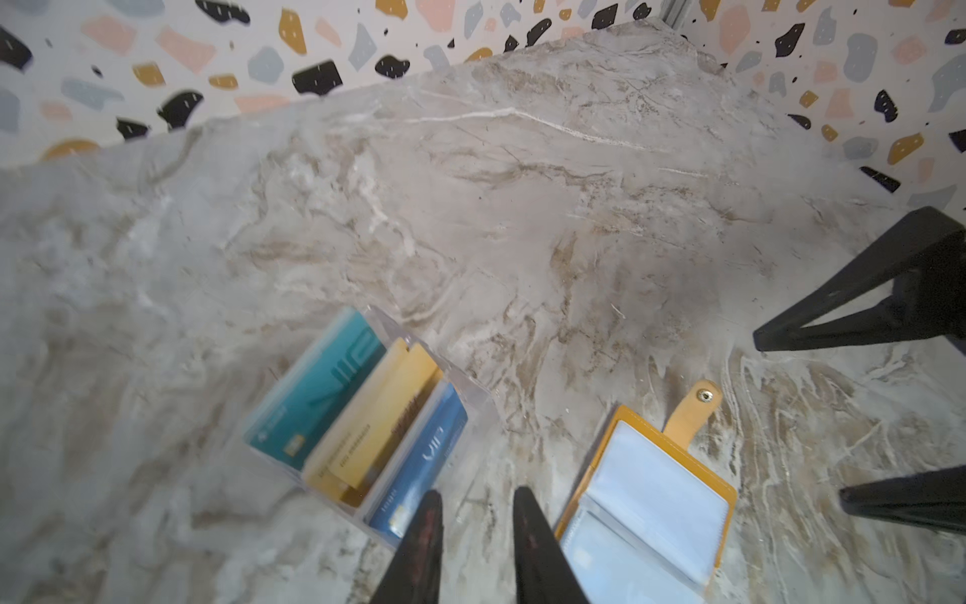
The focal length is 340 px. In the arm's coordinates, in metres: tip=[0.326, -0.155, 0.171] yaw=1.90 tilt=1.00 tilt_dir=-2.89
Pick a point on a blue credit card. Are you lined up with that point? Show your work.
Blue credit card: at (307, 401)
Going straight down, the gripper lands at: (442, 523)
Error right in the image ≈ -0.083 m
Error up in the image ≈ 0.055 m
Image right, in the arm's axes = (cos(yaw), sin(yaw)) = (cos(1.90), sin(1.90)) = (-0.323, 0.946)
Image up, in the arm's axes = (-sin(yaw), cos(yaw)) = (-0.946, -0.323)
Move = error right × image right + error up × image up = -0.083 × (-0.323, 0.946) + 0.055 × (-0.946, -0.323) = (-0.025, -0.096) m
Goal = tip + move = (0.326, -0.155) + (-0.025, -0.096) = (0.301, -0.251) m
Length of the move = √((-0.025)² + (-0.096)²) = 0.099 m
Lined up (within 0.02 m)? 0.099 ≥ 0.02, so no
